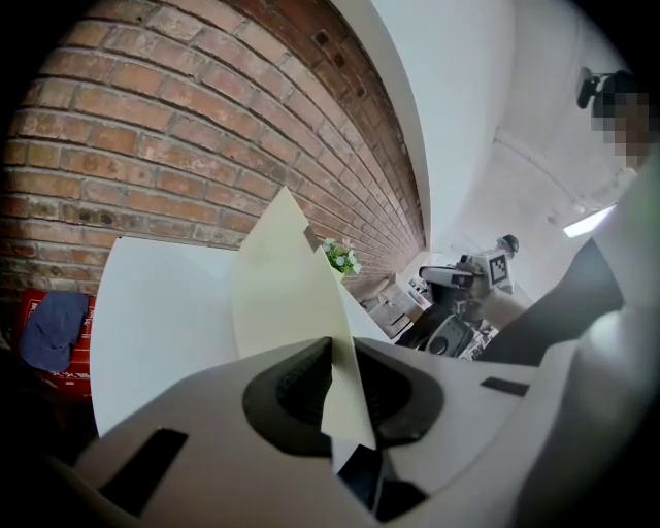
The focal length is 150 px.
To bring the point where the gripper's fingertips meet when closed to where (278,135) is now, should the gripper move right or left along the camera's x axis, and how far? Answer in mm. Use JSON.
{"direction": "left", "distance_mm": 145}

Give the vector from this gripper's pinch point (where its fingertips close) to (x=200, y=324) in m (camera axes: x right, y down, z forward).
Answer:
(-0.265, 0.064, 0.126)

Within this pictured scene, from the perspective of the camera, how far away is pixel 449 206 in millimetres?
1392

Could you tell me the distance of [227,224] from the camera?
1.278ft

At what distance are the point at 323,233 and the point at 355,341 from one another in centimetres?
63.0

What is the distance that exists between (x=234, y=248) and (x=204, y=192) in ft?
0.663

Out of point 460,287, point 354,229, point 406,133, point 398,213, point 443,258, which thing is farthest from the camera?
point 443,258

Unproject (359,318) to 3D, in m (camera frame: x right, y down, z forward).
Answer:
(0.106, 0.223, 0.613)

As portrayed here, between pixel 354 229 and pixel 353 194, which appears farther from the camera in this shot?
pixel 354 229

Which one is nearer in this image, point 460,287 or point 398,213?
point 460,287

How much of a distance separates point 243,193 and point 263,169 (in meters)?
0.082

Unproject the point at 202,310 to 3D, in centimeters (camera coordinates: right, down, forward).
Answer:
(-26.9, 9.7, 25.8)

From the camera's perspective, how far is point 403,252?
1.982 meters

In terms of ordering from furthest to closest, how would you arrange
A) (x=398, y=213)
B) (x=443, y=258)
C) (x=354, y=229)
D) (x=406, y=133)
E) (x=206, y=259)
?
(x=443, y=258) > (x=398, y=213) > (x=354, y=229) > (x=406, y=133) > (x=206, y=259)

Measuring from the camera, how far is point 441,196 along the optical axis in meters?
0.986

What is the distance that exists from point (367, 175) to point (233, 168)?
0.513m

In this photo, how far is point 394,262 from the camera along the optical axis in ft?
6.537

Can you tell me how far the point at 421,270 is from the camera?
0.291 m

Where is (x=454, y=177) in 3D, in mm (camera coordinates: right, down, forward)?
(918, -655, 917)

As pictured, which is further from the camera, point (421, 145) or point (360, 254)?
point (360, 254)

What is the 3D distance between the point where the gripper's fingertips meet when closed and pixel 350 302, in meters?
0.568

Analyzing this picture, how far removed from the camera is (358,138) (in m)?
0.449

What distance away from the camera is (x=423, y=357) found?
0.226 feet

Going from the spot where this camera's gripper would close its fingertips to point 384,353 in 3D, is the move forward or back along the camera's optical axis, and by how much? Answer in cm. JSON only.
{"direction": "back", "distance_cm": 3.0}

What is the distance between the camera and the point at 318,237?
2.270 ft

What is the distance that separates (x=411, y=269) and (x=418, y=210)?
6.543 ft

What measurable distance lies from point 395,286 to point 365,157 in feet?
4.489
